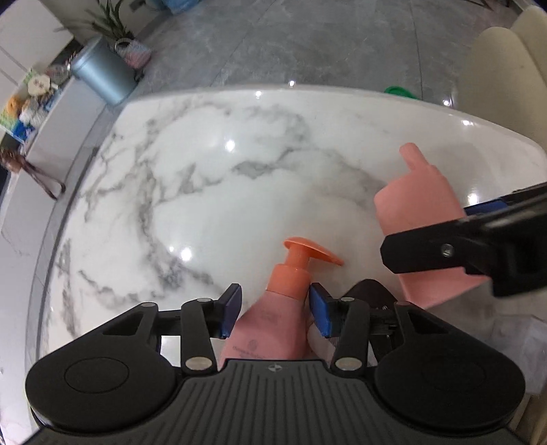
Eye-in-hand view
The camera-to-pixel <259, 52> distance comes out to 0.904 meters.
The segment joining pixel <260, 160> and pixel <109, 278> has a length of 0.202 meters.
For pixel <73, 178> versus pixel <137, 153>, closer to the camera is pixel <137, 153>.
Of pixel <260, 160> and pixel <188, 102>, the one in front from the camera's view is pixel <260, 160>.
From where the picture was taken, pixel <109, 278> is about 0.232 meters away.
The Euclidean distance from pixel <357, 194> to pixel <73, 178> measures 1.474 meters.
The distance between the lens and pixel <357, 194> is 0.186 meters.
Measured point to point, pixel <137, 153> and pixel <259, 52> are 0.912 meters apart.
